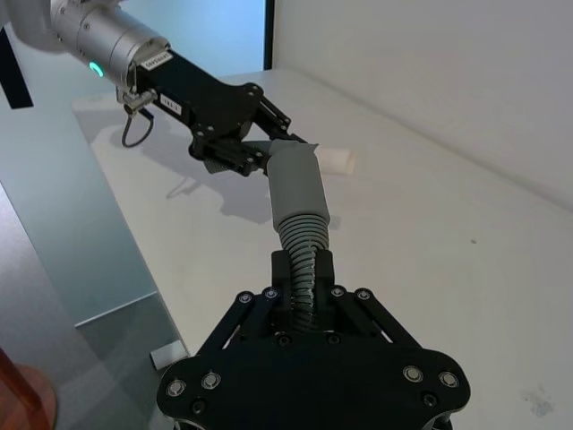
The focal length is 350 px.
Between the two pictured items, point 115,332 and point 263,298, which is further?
point 115,332

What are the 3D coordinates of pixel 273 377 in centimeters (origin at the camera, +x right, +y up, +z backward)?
(-0.4, -4.9, -10.5)

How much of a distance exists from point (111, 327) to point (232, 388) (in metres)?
1.381

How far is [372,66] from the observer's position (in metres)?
0.601

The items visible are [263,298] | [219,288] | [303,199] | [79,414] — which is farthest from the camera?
[79,414]

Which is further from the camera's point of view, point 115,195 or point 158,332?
point 158,332

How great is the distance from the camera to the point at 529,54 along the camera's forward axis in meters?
0.405

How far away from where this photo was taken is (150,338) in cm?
124.7

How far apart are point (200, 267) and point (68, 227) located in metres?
0.816

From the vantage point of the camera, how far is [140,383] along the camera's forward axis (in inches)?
44.48

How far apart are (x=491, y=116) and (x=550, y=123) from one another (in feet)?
0.231

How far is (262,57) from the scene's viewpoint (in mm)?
906

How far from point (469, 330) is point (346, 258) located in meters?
0.131

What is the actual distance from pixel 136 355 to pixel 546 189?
1.248 meters

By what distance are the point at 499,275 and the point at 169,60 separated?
0.365 meters

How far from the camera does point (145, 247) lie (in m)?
0.396

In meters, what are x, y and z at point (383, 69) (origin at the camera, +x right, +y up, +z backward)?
(0.159, 0.243, -0.584)

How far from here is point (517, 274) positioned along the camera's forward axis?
35.0 centimetres

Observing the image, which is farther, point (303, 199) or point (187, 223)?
point (187, 223)

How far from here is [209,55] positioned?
0.859m

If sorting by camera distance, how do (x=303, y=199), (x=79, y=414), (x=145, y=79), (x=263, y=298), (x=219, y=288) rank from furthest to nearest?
(x=79, y=414), (x=219, y=288), (x=145, y=79), (x=303, y=199), (x=263, y=298)

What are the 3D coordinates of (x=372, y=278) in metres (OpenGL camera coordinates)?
(0.084, -0.064, -0.354)

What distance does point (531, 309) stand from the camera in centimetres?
32.1
